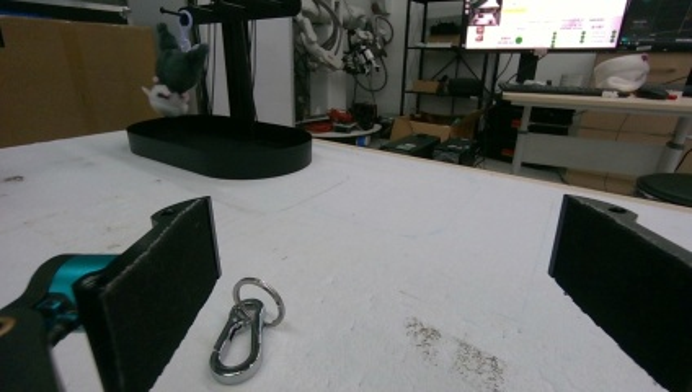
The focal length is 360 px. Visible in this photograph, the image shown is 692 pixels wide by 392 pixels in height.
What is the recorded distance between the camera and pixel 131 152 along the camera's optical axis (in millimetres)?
487

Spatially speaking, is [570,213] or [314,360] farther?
[314,360]

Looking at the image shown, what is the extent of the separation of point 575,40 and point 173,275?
1778mm

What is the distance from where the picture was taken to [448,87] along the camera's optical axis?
298.9cm

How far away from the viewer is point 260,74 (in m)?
2.385

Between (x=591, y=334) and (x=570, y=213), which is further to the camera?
(x=591, y=334)

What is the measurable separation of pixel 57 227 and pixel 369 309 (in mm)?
260

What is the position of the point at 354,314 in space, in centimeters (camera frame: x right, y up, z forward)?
(0.5, -6.4, 19.3)

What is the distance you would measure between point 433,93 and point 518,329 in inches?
122.67

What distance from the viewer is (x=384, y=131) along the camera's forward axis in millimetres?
3248

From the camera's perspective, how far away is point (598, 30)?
1375 millimetres

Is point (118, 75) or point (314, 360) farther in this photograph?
point (118, 75)

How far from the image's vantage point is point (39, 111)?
1.603 m

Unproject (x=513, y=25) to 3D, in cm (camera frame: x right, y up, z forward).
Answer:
(71.4, 72.7, 149.1)

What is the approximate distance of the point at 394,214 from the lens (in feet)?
1.021

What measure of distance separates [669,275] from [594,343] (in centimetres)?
14.0

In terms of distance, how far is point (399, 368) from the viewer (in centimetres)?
16.0
